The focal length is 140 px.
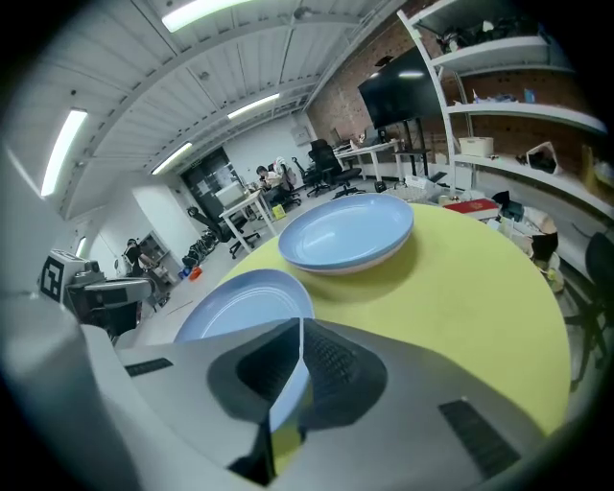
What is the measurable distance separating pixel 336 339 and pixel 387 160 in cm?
305.9

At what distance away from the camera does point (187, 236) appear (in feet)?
11.05

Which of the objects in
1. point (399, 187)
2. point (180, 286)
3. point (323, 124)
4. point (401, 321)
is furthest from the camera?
point (323, 124)

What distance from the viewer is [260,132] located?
390.6 cm

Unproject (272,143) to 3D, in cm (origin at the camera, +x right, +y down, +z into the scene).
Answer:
(-103.5, -350.1, 415.5)

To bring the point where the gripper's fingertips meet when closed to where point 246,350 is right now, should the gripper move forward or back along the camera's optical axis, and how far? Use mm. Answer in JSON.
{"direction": "back", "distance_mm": 41}

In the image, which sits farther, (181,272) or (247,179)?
(247,179)

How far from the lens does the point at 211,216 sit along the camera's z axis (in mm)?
4660

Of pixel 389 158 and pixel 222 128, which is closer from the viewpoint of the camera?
pixel 389 158

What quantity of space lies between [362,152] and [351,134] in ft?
4.32

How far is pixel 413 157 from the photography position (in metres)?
1.48

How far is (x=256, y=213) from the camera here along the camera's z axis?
4.01 m

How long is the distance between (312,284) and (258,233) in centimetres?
278.8

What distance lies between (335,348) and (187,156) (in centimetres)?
549.0

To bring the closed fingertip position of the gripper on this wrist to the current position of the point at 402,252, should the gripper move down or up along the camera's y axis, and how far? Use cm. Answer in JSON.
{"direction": "up", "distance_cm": 4.6}

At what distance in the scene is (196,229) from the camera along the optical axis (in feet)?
12.70

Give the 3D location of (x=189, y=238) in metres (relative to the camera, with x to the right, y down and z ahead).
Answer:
(-3.189, -0.276, 3.415)

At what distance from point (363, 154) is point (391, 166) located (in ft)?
2.77

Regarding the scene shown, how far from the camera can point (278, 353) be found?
0.07m

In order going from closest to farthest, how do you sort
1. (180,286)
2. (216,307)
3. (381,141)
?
(216,307), (381,141), (180,286)

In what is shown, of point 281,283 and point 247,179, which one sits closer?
point 281,283

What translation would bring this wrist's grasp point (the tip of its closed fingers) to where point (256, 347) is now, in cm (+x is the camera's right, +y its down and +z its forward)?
(-1.9, 0.1, -3.9)

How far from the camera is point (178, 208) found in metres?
3.36

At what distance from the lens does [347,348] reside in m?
0.07

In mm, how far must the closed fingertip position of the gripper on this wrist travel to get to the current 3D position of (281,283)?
108

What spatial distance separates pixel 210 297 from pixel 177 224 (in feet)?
14.25

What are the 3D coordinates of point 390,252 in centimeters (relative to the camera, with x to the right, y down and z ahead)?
(10.6, 0.6, 16.1)
